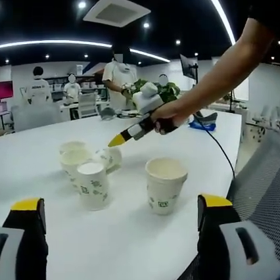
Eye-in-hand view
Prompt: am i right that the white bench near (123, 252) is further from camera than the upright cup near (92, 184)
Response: no

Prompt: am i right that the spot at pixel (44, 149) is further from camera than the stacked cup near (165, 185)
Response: yes

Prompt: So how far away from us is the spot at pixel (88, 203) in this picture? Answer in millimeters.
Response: 238 millimeters

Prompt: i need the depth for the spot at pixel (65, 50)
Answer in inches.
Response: 148.7 inches

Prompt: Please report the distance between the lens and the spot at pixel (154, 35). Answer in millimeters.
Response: 3488 millimeters

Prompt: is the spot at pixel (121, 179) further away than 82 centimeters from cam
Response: no

